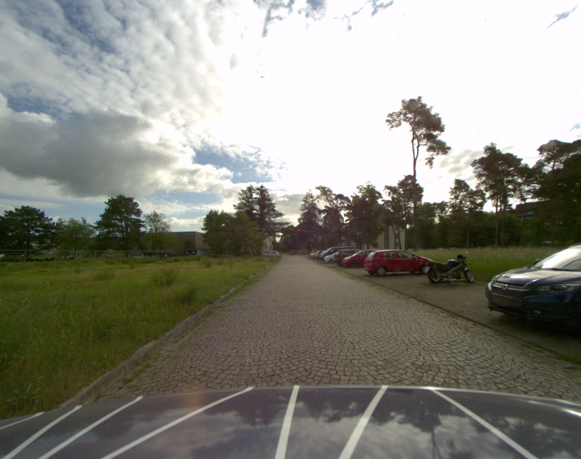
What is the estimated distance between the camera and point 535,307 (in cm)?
420

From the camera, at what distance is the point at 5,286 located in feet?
40.9

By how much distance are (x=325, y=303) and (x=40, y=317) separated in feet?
21.8

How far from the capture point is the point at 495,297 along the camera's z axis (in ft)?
16.1

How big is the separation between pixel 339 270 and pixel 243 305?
13993mm

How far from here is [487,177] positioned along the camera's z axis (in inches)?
1947

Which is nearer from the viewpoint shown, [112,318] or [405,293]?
[112,318]

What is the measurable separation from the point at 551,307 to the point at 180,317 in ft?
23.3

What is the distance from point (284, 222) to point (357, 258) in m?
57.1

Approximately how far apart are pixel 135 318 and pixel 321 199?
6865 cm

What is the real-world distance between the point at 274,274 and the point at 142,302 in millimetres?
11655

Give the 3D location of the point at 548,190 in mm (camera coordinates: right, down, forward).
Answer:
(45651, -6811, 45695)

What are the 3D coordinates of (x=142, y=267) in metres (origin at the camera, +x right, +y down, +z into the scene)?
(-14.96, 3.94, 26.63)

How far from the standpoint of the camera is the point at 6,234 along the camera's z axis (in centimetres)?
7395

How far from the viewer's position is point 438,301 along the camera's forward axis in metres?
7.86

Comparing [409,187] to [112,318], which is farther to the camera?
[409,187]

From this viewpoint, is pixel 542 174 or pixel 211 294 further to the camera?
pixel 542 174

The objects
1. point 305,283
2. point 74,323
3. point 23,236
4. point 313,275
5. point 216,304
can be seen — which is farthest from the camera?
point 23,236

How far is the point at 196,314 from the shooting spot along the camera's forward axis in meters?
6.31

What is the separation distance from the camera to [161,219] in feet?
258

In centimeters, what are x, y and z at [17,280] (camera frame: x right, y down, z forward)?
(-1568, 298, 1524)

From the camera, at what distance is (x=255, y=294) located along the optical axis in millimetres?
10076

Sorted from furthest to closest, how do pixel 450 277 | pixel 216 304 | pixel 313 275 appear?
1. pixel 313 275
2. pixel 450 277
3. pixel 216 304
